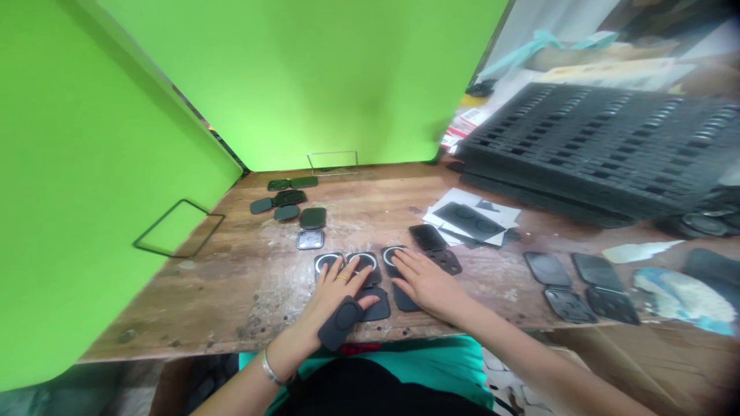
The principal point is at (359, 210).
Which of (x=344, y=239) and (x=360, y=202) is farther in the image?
(x=360, y=202)

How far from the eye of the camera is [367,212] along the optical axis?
0.470m

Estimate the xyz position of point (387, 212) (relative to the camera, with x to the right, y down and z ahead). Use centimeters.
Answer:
(7.1, 0.6, 46.7)

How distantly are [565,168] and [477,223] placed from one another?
0.191 meters

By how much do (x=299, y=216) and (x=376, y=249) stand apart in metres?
0.219

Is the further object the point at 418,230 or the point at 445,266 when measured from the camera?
the point at 418,230

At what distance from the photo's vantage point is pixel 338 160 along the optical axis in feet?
1.896

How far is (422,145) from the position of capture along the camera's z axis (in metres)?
0.555

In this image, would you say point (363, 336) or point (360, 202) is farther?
point (360, 202)

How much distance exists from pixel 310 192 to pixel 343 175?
0.130 metres

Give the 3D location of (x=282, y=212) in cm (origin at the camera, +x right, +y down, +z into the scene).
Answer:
(-19.6, 0.7, 47.3)

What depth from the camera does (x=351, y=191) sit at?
523mm

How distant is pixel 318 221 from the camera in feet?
1.468

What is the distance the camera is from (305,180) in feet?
1.864

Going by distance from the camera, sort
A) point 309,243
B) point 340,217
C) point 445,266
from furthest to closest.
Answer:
point 340,217 > point 309,243 > point 445,266

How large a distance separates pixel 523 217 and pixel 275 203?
2.047 ft

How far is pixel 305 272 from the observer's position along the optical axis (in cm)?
36.2

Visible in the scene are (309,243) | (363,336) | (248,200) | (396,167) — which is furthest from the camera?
(396,167)

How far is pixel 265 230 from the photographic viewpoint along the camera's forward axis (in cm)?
44.2

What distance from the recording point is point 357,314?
0.940 ft

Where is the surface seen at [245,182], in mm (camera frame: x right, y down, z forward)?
(-359, -118, 581)

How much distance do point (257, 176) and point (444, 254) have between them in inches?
24.04

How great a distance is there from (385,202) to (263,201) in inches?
13.11
